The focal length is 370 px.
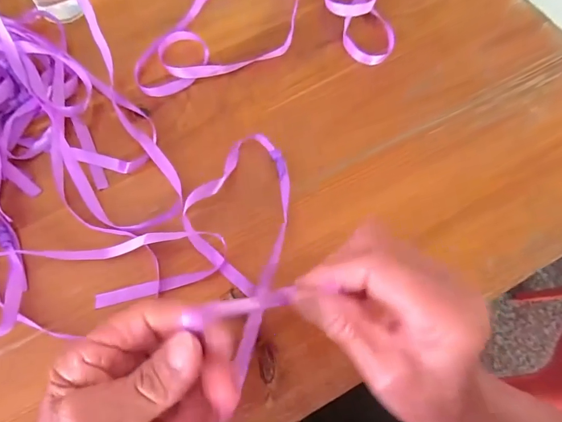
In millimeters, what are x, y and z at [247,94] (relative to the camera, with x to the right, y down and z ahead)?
(-32, -102, 335)

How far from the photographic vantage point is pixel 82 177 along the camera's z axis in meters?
0.279

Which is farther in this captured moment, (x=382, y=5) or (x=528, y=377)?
(x=528, y=377)

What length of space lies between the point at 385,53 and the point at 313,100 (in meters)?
0.086

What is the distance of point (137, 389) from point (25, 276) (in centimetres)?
17.1

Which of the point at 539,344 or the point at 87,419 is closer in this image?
the point at 87,419

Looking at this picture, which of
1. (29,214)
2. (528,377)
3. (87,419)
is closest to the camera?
(87,419)

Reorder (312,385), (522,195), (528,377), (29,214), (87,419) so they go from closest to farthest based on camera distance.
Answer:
(87,419) → (312,385) → (29,214) → (522,195) → (528,377)

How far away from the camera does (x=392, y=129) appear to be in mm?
340

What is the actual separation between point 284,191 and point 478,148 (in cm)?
17.1

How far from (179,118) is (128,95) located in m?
0.053

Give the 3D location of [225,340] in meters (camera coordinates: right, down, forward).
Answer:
(-0.026, 0.059, 0.162)

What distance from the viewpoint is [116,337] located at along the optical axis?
0.521 ft

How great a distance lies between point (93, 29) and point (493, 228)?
1.233ft

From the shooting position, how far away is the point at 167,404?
14.8 centimetres

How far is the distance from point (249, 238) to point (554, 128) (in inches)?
11.02

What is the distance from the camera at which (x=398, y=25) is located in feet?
1.277

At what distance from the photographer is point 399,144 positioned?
336mm

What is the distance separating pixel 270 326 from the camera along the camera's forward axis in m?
0.263

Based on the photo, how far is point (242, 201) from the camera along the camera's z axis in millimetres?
301

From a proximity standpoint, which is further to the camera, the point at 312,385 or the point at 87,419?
the point at 312,385

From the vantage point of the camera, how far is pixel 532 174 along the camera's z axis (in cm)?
33.8

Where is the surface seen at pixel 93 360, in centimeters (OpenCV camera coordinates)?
(-8.5, 6.8, 15.4)
